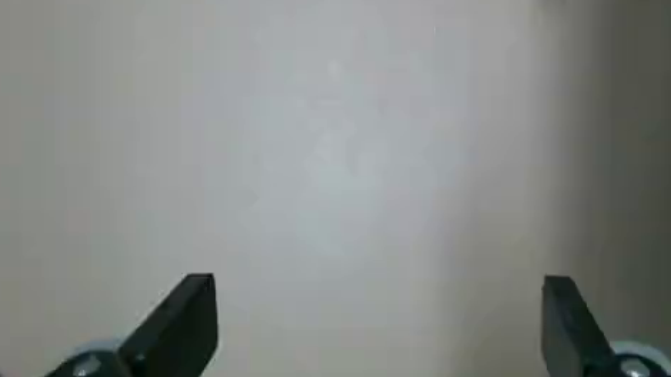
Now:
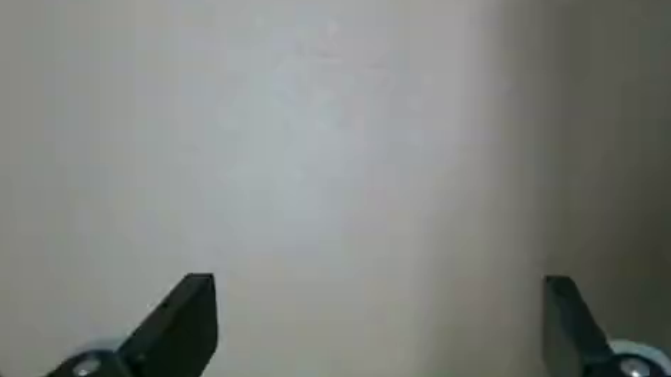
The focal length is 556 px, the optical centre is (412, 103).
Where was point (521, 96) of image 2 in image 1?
[536, 128]
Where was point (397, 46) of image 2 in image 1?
[405, 82]
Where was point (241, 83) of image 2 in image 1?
[252, 124]
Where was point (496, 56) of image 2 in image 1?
[507, 88]
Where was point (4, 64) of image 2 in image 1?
[26, 114]
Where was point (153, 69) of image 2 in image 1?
[165, 113]
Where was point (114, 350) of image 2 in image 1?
on the gripper
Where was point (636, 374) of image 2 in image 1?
on the gripper
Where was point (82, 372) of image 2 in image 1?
on the gripper
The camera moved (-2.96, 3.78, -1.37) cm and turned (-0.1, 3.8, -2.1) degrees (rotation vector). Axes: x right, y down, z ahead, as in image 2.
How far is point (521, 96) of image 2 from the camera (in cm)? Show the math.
In image 1: (536, 128)
Lens distortion: small
With the camera's turn undone = (536, 128) rotated by (0.1, -3.8, 2.1) degrees = (497, 131)
Disparity in y = 131 − 96 = 35 px
Pixels from centre = 131 − 103 = 28 px
Depth = (focal length × move down − pixels from centre × move ahead) / disparity = (556 × 3.78 − 28 × (-1.37)) / 35 = (2101.68 − (-38.36)) / 35 = 2140.04 / 35 = 61.1 cm
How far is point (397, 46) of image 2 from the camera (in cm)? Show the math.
In image 1: (405, 82)
Lens distortion: small
With the camera's turn undone = (405, 82) rotated by (0.1, -3.8, 2.1) degrees = (369, 80)
Disparity in y = 80 − 46 = 34 px
Pixels from centre = 80 − 103 = -23 px
Depth = (focal length × move down − pixels from centre × move ahead) / disparity = (556 × 3.78 − (-23) × (-1.37)) / 34 = (2101.68 − 31.51) / 34 = 2070.17 / 34 = 60.9 cm
